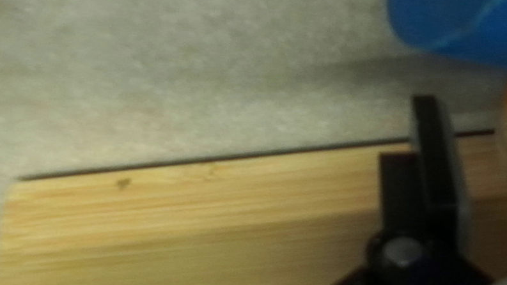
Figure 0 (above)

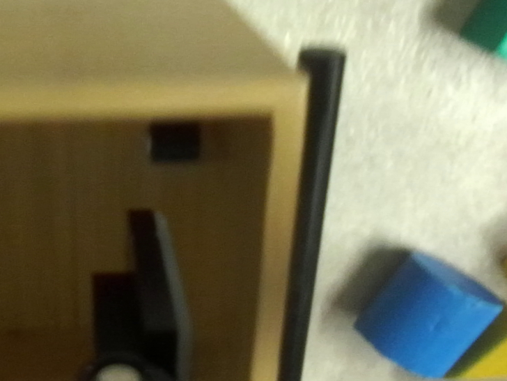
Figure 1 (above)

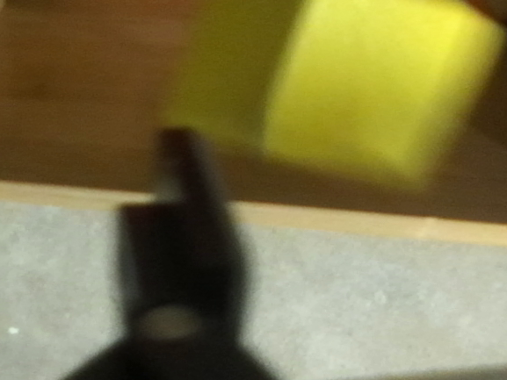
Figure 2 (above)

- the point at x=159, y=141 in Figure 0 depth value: 200 millimetres
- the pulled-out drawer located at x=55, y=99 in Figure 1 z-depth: 120 millimetres
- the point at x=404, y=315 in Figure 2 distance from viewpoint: 437 millimetres
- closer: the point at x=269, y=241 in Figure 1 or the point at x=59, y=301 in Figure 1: the point at x=269, y=241 in Figure 1
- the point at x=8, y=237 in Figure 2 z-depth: 419 millimetres
